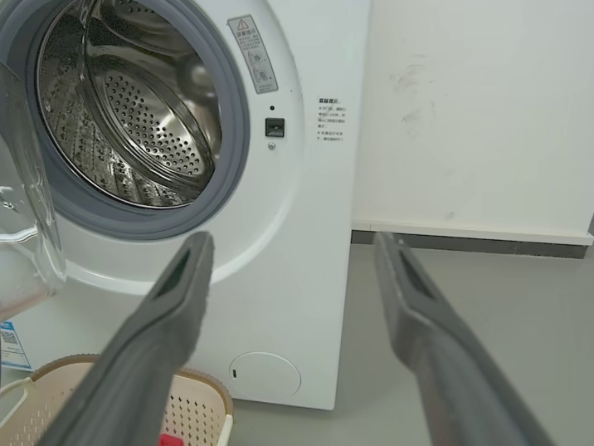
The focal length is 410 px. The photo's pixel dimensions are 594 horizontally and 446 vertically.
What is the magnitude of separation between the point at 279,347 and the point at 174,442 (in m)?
0.21

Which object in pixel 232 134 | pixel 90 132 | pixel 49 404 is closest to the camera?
pixel 232 134

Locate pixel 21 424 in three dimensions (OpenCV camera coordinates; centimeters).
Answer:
(-37.1, 27.2, 53.5)

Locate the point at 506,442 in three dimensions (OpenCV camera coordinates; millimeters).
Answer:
(32, 34, 63)

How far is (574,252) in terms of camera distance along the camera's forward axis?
3.789 ft

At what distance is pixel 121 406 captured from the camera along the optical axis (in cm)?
6.7

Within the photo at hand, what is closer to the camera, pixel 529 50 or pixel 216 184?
pixel 216 184

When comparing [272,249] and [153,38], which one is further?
[153,38]

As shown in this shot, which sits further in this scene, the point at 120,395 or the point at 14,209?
the point at 14,209

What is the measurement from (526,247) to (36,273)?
1.20 metres

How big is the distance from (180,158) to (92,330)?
0.43m

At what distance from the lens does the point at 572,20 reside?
0.91 metres

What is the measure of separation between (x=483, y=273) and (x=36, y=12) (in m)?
1.08

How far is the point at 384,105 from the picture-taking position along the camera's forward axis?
1026 millimetres

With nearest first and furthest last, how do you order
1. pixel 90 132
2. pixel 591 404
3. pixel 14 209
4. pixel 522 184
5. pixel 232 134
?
pixel 14 209 → pixel 232 134 → pixel 591 404 → pixel 90 132 → pixel 522 184

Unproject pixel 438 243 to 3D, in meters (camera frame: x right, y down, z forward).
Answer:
(0.399, 0.058, 1.177)

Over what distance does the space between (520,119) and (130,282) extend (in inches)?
37.67

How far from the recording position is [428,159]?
1078 mm

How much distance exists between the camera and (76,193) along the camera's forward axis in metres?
0.59

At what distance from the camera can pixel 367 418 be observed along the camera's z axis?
699 millimetres

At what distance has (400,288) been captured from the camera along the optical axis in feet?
0.31

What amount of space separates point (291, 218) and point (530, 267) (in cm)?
87.9

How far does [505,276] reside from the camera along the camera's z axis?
1.08 metres
